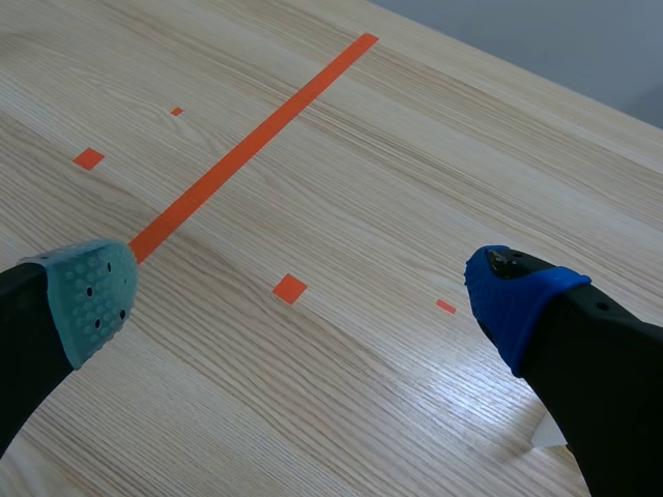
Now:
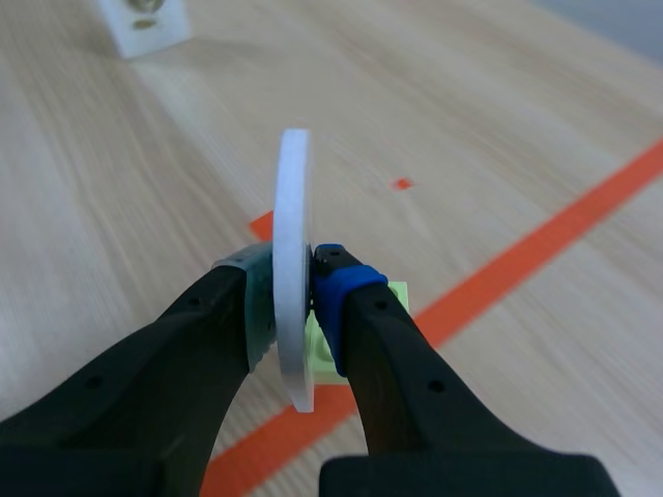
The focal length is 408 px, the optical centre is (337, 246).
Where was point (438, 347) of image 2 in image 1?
[210, 196]
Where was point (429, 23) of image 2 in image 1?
out of view
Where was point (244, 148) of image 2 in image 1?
[57, 111]
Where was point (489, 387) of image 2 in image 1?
[242, 208]
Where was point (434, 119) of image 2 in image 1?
[195, 62]
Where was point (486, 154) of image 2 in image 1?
[233, 79]
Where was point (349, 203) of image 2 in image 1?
[142, 131]
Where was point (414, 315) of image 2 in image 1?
[195, 183]
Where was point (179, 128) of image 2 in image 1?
out of view
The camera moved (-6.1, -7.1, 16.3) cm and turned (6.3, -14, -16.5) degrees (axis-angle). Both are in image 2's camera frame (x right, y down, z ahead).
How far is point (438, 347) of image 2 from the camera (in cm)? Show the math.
In image 1: (210, 196)
Lens distortion: small
With the camera's turn undone = (210, 196) rotated by (-6.3, 14, 16.5) degrees = (325, 223)
Shift in y = 223 - 347 = -124 px
Pixels from centre = 223 - 246 = -23 px
Depth = (focal length * move down - pixels from centre * move ahead) / shift = (408 * (-7.1) - (-23) * 16.3) / (-124) = (-2896.8 - (-374.9)) / (-124) = -2521.9 / (-124) = 20.3 cm
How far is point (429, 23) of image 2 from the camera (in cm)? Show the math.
In image 1: out of view, so can't triangulate
Depth by eye ~ 39.4 cm
